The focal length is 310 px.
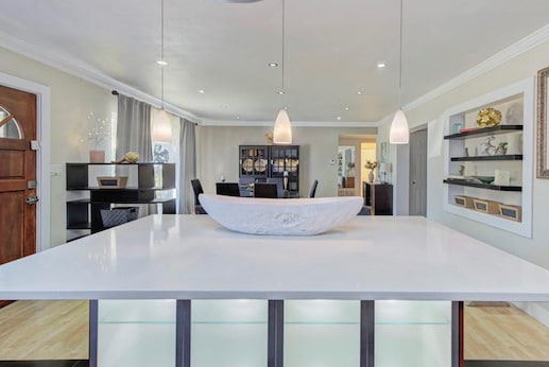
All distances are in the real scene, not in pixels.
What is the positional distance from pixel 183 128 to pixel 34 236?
3.99 meters

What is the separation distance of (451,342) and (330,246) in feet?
1.99

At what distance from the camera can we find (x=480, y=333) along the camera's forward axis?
2.29m

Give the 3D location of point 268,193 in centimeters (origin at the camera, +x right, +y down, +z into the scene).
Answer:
(-8, 15, 474)

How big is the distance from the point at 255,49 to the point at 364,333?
8.34 ft

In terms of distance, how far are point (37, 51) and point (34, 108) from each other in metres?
0.54

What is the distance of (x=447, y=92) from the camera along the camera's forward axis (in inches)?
151

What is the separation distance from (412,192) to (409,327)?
16.9ft

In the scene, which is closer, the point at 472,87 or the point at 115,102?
the point at 472,87

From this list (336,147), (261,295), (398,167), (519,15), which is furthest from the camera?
(336,147)

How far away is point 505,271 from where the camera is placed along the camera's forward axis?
108 centimetres

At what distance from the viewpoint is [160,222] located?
2.19 metres

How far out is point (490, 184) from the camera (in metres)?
2.89

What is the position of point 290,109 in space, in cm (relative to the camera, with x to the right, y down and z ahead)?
(34, -148, 600)

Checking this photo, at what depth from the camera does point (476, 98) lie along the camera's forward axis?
314 cm

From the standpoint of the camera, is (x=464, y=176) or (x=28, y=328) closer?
(x=28, y=328)

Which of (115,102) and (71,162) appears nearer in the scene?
(71,162)

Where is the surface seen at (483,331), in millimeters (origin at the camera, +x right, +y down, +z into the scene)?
(1640, 1155, 2317)

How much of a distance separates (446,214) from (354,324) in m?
3.33

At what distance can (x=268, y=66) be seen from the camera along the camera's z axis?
333 centimetres

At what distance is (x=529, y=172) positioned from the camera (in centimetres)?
242

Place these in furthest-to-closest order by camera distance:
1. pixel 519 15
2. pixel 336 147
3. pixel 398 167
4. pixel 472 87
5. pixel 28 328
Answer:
pixel 336 147, pixel 398 167, pixel 472 87, pixel 28 328, pixel 519 15

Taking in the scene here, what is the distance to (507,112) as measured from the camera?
289cm
